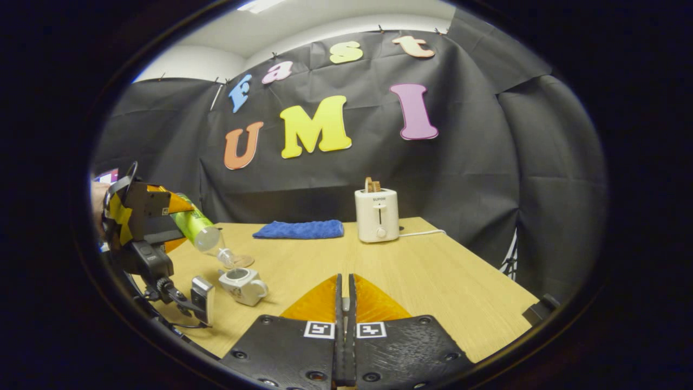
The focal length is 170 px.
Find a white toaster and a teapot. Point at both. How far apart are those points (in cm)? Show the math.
White toaster: pixel (377, 215), depth ~ 48.7 cm
Teapot: pixel (242, 285), depth ~ 18.9 cm
Offset in the image plane ~ 25.8 cm
Depth offset = 48.7 - 18.9 = 29.8 cm
Total distance = sqrt(offset in the image plane**2 + depth offset**2) = sqrt(25.8**2 + 29.8**2) = 39.4 cm
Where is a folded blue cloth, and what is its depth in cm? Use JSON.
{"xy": [299, 229], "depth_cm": 64.5}
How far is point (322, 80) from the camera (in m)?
0.731
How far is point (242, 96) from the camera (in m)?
0.869
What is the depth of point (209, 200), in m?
0.925
